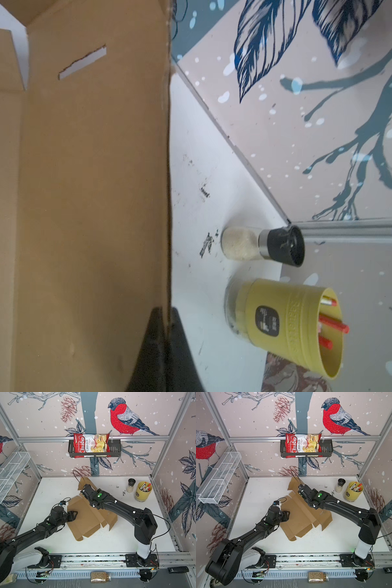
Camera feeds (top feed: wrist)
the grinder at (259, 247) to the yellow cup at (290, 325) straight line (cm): 11.2
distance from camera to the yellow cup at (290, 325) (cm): 34.7
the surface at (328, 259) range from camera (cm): 64.3
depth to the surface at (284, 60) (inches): 15.9
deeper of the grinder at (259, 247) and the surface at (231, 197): surface at (231, 197)
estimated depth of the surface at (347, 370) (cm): 49.5
